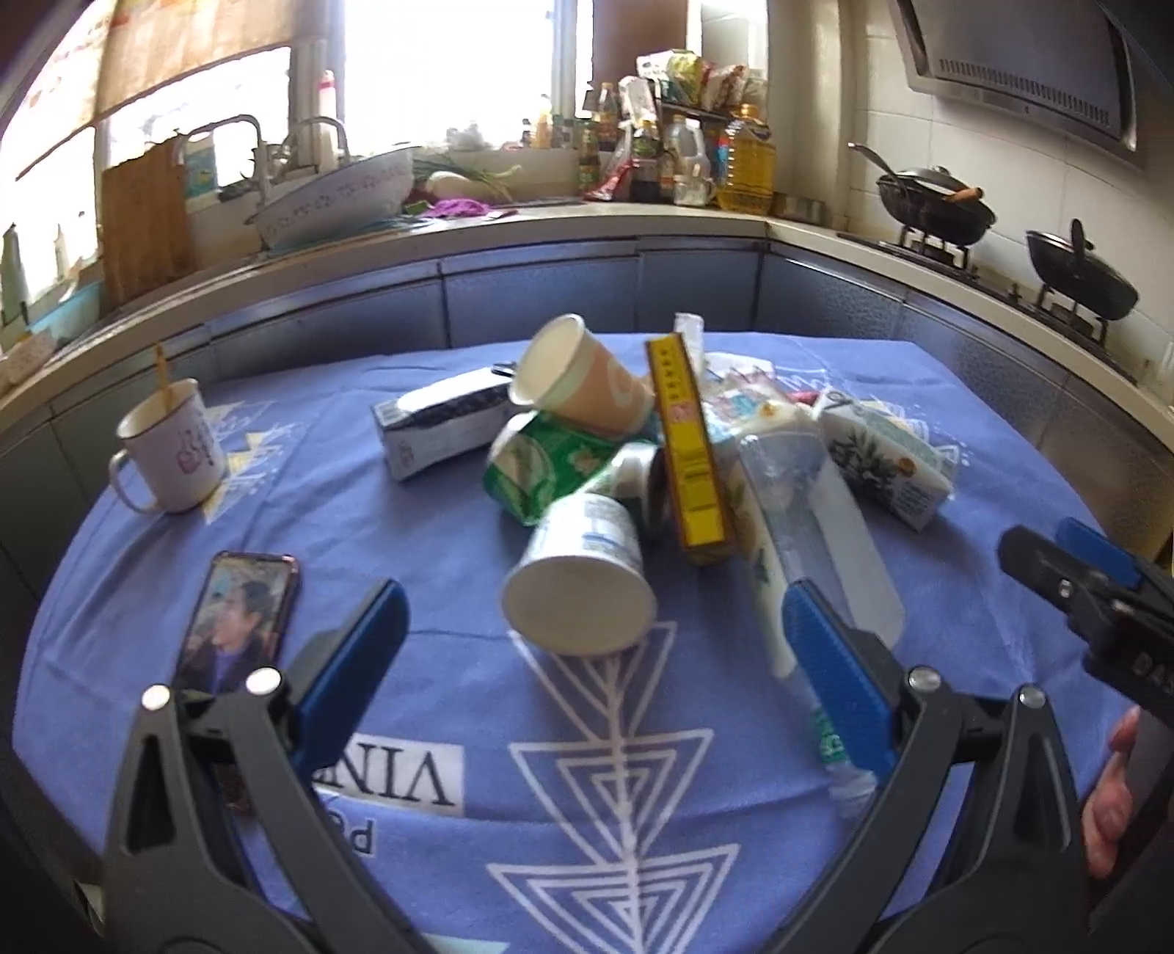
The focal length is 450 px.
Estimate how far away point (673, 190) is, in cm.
108.5
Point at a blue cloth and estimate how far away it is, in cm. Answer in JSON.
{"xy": [532, 800], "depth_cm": 14.8}
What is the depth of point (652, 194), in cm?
110.9
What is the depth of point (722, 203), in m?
1.085
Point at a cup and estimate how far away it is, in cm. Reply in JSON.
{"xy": [569, 376], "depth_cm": 28.0}
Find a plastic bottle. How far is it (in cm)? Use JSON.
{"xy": [743, 150], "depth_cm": 98.5}
